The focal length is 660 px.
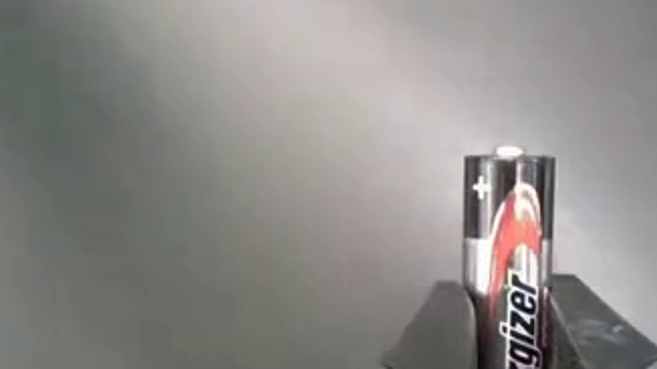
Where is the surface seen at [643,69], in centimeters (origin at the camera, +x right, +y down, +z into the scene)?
(7.0, -2.6, 13.8)

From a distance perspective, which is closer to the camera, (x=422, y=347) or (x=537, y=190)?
(x=422, y=347)

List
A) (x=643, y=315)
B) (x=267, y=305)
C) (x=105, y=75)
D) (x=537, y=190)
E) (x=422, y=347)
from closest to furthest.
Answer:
(x=422, y=347) → (x=537, y=190) → (x=643, y=315) → (x=267, y=305) → (x=105, y=75)

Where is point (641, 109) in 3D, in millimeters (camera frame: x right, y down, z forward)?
(69, -16, 135)

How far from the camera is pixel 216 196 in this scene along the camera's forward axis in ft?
0.525

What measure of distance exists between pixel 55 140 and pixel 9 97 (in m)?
0.021

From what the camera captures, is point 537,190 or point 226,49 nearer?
point 537,190

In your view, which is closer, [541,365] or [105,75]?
[541,365]

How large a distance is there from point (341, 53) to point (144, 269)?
0.229 ft

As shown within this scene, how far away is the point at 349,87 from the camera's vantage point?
158 millimetres

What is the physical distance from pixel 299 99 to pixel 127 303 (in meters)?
0.062

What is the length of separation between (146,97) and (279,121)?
0.123 feet

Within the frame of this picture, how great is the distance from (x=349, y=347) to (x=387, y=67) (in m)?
0.066

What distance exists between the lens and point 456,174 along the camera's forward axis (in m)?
0.144

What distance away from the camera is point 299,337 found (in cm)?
14.4

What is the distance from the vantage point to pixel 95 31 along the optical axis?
0.608 ft

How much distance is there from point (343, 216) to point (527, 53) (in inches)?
2.23

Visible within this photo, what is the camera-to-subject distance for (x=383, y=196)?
0.484 feet

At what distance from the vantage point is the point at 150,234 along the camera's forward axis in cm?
16.3

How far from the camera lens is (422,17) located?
15.7cm

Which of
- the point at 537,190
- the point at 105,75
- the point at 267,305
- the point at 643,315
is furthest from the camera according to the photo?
the point at 105,75

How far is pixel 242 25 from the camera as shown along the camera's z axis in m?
0.172

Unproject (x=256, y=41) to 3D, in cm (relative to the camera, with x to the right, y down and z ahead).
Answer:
(-1.7, -3.6, 16.9)
